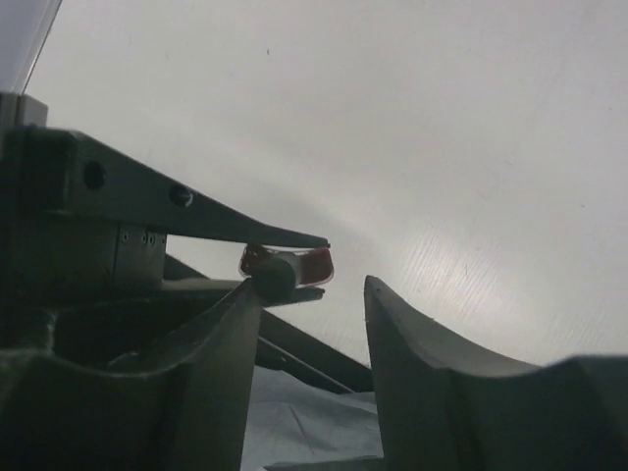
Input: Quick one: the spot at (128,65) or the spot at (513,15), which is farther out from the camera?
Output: the spot at (128,65)
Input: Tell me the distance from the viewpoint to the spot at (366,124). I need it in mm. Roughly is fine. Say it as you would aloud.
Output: four hundred twenty-seven millimetres
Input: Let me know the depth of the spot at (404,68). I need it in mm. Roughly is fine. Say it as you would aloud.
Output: four hundred nineteen millimetres
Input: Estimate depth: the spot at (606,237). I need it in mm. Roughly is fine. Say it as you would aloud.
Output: three hundred eighty-four millimetres
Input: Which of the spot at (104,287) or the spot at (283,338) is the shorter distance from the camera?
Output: the spot at (104,287)
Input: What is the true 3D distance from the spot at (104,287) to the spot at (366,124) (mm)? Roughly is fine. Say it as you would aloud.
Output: three hundred fifty-six millimetres
